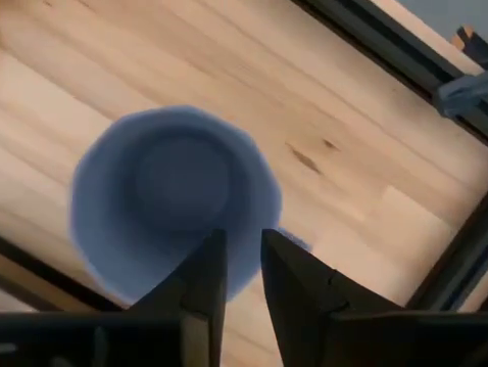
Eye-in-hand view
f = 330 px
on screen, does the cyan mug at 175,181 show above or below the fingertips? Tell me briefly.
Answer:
In the shot, the cyan mug at 175,181 is above the fingertips.
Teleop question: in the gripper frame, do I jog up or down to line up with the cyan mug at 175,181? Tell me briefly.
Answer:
The gripper should go down.
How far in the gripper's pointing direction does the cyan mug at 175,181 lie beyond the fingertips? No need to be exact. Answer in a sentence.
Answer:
In the gripper's forward direction, the gap from the tips to the cyan mug at 175,181 measures 12 centimetres.
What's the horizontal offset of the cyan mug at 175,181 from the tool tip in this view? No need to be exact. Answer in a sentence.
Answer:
Taken left-right from the claw, the cyan mug at 175,181 is located 4 centimetres to the left.
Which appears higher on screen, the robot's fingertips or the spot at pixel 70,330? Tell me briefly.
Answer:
In the image, the robot's fingertips appear higher than the spot at pixel 70,330.
